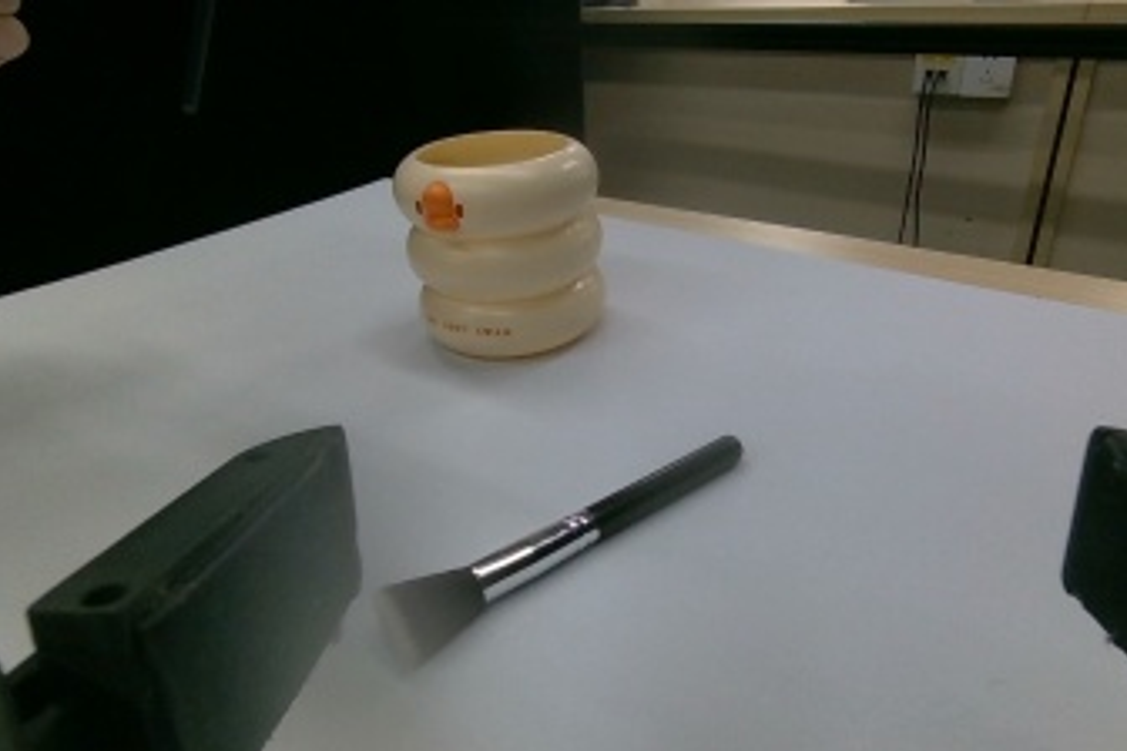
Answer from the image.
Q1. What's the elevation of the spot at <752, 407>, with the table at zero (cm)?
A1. 0.0 cm

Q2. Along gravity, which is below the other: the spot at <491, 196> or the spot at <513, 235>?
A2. the spot at <513, 235>

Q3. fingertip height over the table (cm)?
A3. 11.4 cm

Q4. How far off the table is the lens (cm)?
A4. 17.9 cm

